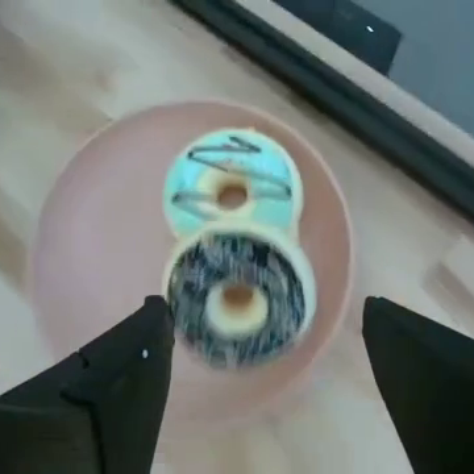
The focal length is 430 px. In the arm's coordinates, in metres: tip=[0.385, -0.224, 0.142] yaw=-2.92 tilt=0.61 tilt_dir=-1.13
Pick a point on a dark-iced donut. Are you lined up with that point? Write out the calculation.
Dark-iced donut: pixel (237, 302)
Going straight down, the gripper lands at: (283, 327)
Offset right in the image: about -0.022 m
Offset up in the image: about 0.012 m
Image right, in the arm's axes = (cos(yaw), sin(yaw)) = (cos(-2.92), sin(-2.92)) = (-0.976, -0.220)
Image up, in the arm's axes = (-sin(yaw), cos(yaw)) = (0.220, -0.976)
Move = offset right * image right + offset up * image up = -0.022 * (-0.976, -0.220) + 0.012 * (0.220, -0.976) = (0.024, -0.007) m
Target = tip + move = (0.385, -0.224) + (0.024, -0.007) = (0.409, -0.231) m
Length of the move = sqrt(0.024^2 + (-0.007)^2) = 0.025 m
Lined up (within 0.02 m)? 0.025 >= 0.02, so no
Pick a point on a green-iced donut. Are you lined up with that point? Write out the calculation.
Green-iced donut: pixel (231, 181)
Going straight down, the gripper lands at: (283, 327)
Offset right in the image: about -0.027 m
Offset up in the image: about 0.080 m
Image right, in the arm's axes = (cos(yaw), sin(yaw)) = (cos(-2.92), sin(-2.92)) = (-0.976, -0.220)
Image up, in the arm's axes = (-sin(yaw), cos(yaw)) = (0.220, -0.976)
Move = offset right * image right + offset up * image up = -0.027 * (-0.976, -0.220) + 0.080 * (0.220, -0.976) = (0.044, -0.072) m
Target = tip + move = (0.385, -0.224) + (0.044, -0.072) = (0.429, -0.296) m
Length of the move = sqrt(0.044^2 + (-0.072)^2) = 0.084 m
Lined up (within 0.02 m)? 0.084 >= 0.02, so no
